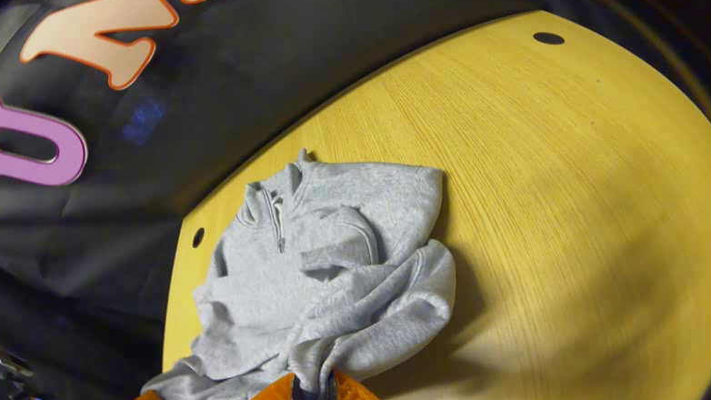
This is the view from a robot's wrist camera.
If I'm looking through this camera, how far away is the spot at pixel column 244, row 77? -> Roughly 0.409 m from the viewpoint.
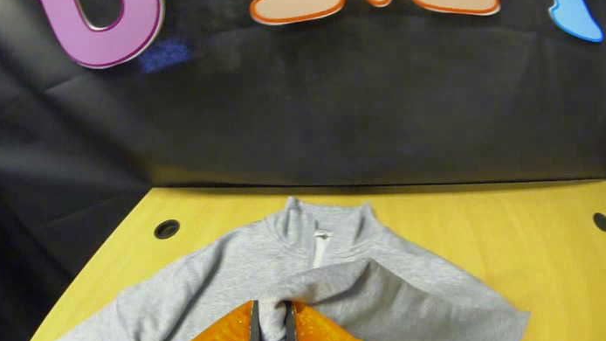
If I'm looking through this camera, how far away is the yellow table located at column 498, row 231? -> Roughly 0.365 m from the viewpoint.
